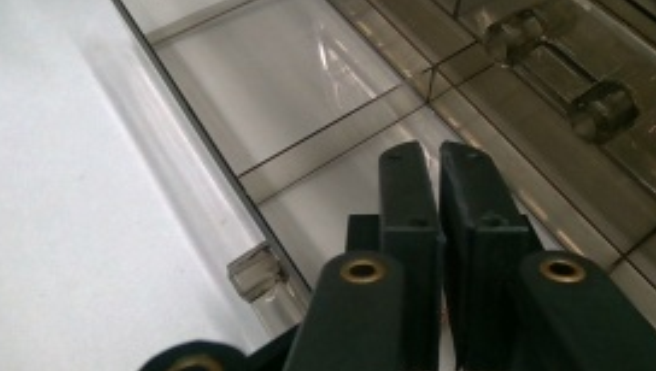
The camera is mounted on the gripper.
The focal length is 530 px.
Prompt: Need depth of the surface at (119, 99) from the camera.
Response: Its depth is about 17.1 centimetres.

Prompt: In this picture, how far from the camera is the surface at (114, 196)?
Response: 15.4 centimetres from the camera.

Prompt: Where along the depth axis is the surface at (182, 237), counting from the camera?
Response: Roughly 14.7 centimetres.

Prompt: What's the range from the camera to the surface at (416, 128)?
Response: Depth: 16.3 centimetres.

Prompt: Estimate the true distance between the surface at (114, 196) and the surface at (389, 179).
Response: About 9.5 centimetres, straight-line.

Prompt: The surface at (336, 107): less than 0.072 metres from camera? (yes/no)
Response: no

